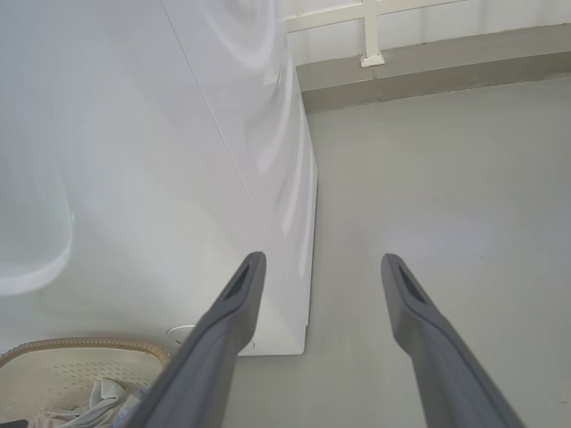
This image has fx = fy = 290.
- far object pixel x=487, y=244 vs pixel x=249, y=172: pixel x=487, y=244
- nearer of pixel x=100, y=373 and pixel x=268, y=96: pixel x=268, y=96
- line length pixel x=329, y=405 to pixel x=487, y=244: 34.2 cm
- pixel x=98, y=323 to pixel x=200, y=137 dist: 29.5 cm
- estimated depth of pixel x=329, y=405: 35.1 cm
